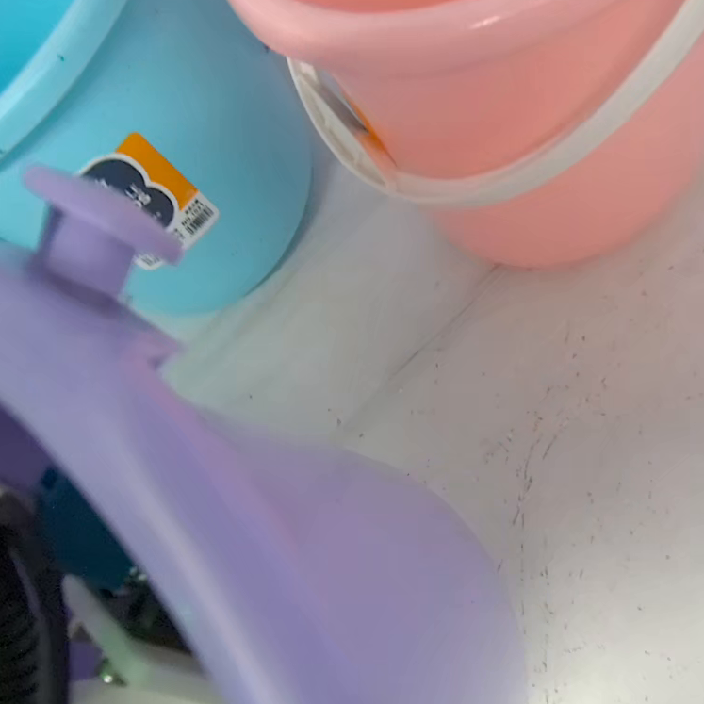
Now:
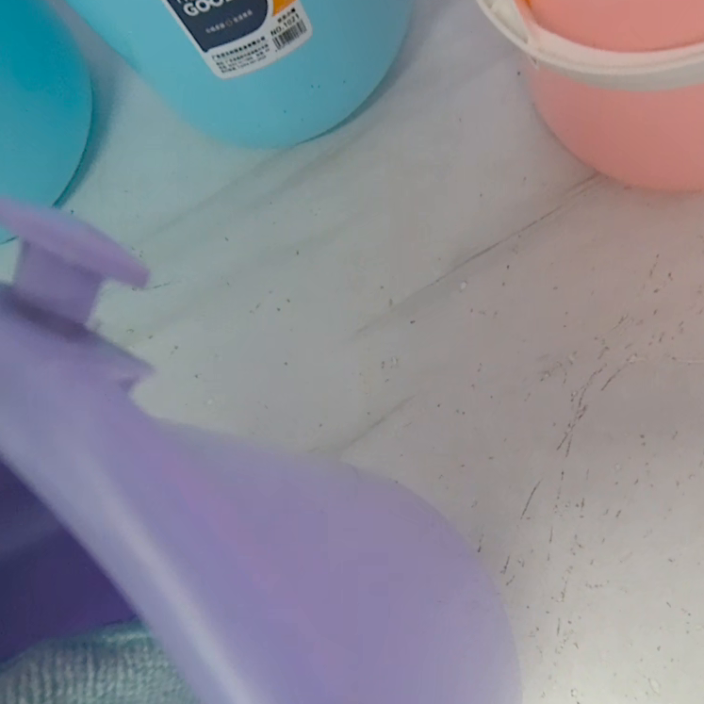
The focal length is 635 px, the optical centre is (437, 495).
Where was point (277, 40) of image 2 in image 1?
[189, 228]
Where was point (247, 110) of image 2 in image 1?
[182, 286]
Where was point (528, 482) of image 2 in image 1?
[491, 562]
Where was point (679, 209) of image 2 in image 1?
[580, 277]
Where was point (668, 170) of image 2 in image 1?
[555, 249]
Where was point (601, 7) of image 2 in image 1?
[437, 145]
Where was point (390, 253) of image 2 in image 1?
[330, 378]
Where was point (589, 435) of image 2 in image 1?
[539, 505]
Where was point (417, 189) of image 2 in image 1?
[344, 316]
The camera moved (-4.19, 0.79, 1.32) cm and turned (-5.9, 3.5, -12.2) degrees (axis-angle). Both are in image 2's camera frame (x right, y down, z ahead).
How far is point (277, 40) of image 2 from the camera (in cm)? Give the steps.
In image 1: (189, 228)
Lens distortion: small, but non-square pixels can throw off triangulation
Depth by eye ~ 31.8 cm
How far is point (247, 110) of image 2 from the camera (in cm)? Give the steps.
In image 1: (182, 286)
Lens distortion: small, but non-square pixels can throw off triangulation
Depth by eye ~ 35.7 cm
